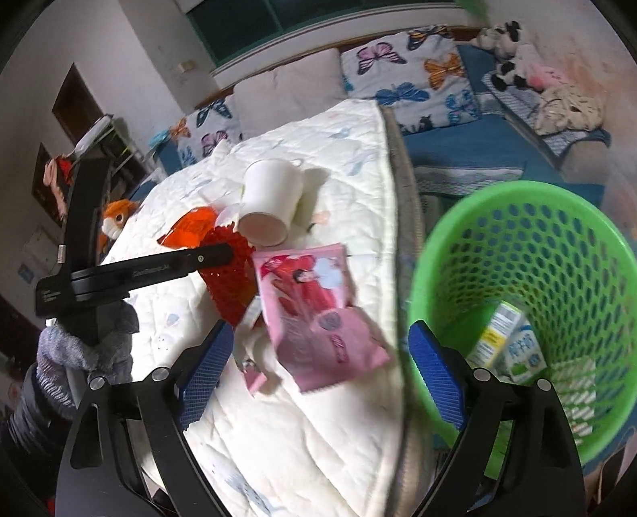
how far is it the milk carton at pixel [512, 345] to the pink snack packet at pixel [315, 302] Around 31.1 centimeters
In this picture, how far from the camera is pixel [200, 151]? Around 120.1 centimeters
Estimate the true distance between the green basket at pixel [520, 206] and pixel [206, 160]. Around 70.5 centimeters
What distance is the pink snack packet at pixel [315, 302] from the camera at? Around 18.0 centimeters
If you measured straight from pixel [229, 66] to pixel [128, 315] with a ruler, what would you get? Around 218.8 centimeters
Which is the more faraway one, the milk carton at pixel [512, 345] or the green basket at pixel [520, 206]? The milk carton
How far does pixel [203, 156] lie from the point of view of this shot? Around 121.7 centimeters
